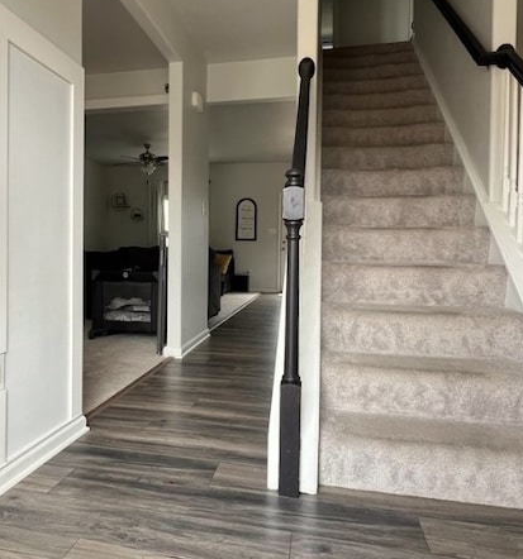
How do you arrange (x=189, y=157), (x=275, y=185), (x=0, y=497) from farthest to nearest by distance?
(x=275, y=185), (x=189, y=157), (x=0, y=497)

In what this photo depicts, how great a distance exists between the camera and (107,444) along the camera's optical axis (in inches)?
74.8

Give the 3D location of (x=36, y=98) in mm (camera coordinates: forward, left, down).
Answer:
(1672, 900, -721)

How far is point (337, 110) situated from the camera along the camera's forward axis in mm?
3562

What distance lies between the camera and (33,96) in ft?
5.43

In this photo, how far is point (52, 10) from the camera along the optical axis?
1.77m

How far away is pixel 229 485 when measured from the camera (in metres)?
1.60

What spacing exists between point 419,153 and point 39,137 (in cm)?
243

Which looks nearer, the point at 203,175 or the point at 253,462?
the point at 253,462

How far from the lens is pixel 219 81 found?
4357mm

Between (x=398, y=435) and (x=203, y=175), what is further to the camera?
(x=203, y=175)

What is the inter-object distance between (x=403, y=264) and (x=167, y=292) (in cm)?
211

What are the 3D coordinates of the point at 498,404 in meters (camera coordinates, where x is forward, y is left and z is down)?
(1.77, -0.91, 0.49)

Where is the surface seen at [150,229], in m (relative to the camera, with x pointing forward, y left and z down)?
(9.44, 2.50, -1.10)

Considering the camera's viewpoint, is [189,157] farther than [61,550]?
Yes

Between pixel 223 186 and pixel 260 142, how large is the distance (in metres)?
2.13

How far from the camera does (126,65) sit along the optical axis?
4188 millimetres

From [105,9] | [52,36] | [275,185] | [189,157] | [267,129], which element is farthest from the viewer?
[275,185]

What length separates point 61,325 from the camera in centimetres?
188

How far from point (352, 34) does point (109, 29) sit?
10.7 ft

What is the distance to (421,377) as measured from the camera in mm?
1810

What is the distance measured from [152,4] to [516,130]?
2377 mm

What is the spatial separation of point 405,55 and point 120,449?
414 cm
